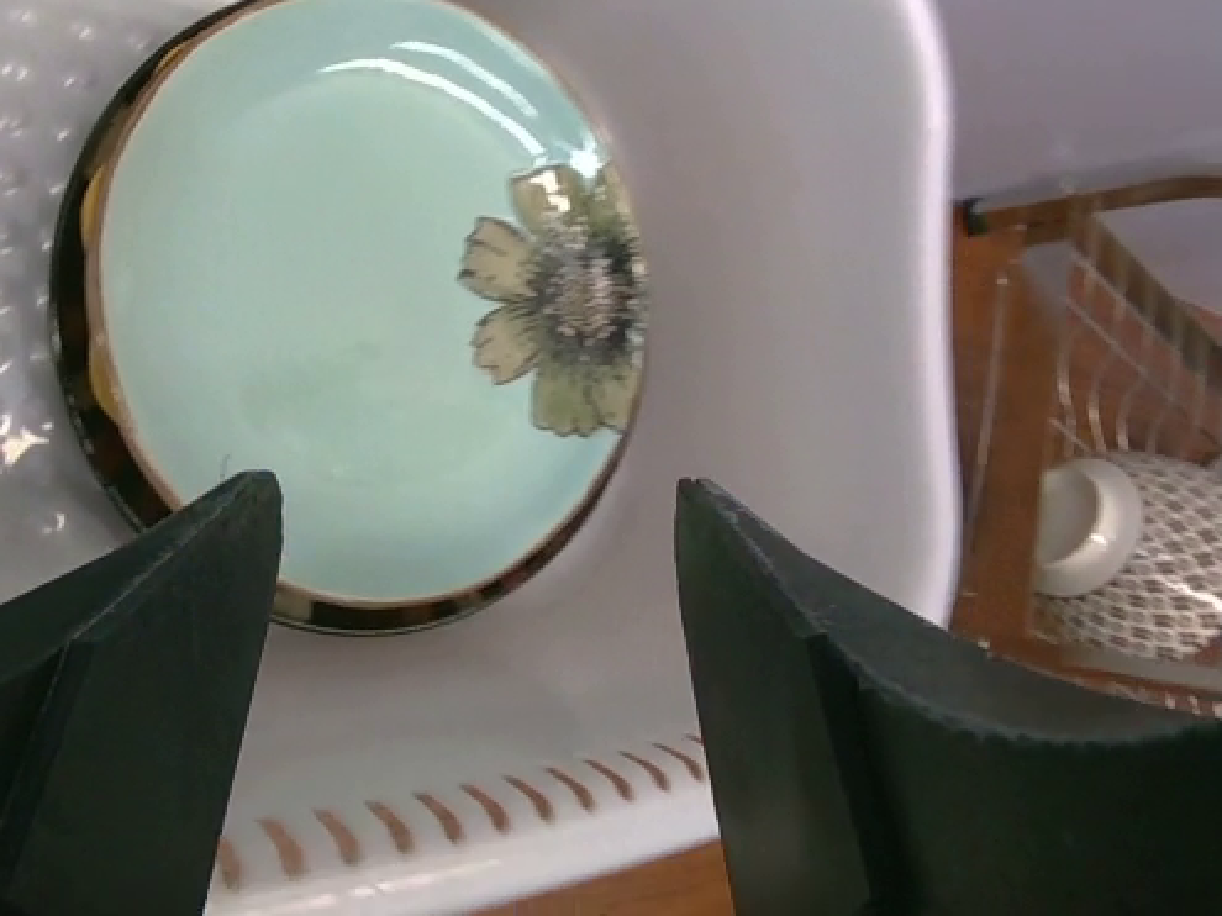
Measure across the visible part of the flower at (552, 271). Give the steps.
Actual size ≈ 9.7 cm
Edge pixels: (552, 166), (552, 430)
Size in the image = 430 - 166 = 264 px
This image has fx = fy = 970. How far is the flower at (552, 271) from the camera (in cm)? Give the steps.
Depth = focal length × actual size / size in the image = 970 × 9.7 / 264 = 35.6 cm
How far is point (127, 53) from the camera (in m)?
0.315
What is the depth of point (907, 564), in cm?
30.6
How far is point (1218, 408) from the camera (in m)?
0.686
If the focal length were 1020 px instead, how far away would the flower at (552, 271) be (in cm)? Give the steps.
Depth = focal length × actual size / size in the image = 1020 × 9.7 / 264 = 37.5 cm
